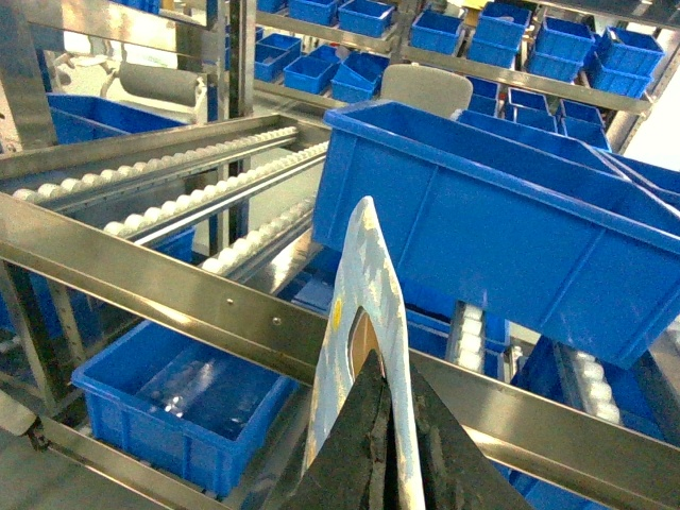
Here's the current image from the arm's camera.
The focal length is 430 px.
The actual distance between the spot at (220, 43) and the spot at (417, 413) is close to 1205 mm.
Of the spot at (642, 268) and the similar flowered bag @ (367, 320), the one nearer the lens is the similar flowered bag @ (367, 320).
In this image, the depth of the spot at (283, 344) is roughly 476 mm.
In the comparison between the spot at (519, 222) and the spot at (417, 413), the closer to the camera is the spot at (417, 413).
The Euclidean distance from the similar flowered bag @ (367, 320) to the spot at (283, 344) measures 378 mm.
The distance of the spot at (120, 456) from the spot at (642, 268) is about 993 mm.
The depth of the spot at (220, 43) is 1071 mm.
